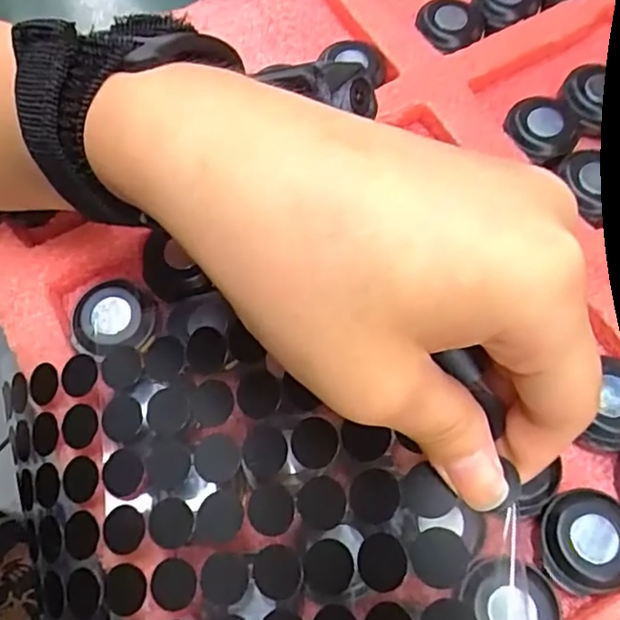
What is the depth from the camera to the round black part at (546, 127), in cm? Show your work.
Edges: (520, 100), (567, 154)
True size parallel to the image plane ~ 2.8 cm
Size in pixels = sqrt((567 - 520)**2 + (154 - 100)**2) = 72 px
Focal length ~ 620 px
Distance = focal length * true size / size in pixels = 620 * 2.8 / 72 = 24.1 cm
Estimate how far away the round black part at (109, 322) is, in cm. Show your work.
Edges: (72, 319), (156, 319)
True size parallel to the image plane ~ 2.9 cm
Size in pixels = 156 - 72 = 84 px
Distance = focal length * true size / size in pixels = 620 * 2.9 / 84 = 21.4 cm
